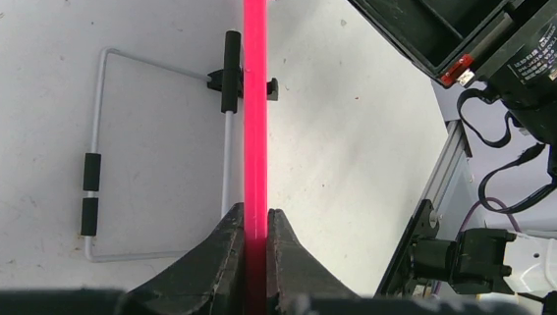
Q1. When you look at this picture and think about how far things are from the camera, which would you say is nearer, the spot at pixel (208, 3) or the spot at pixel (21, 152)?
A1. spot at pixel (21, 152)

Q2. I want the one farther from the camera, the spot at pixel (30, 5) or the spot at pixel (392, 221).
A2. spot at pixel (392, 221)

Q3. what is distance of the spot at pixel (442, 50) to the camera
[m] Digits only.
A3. 0.243

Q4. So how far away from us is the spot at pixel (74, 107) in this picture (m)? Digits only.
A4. 0.291

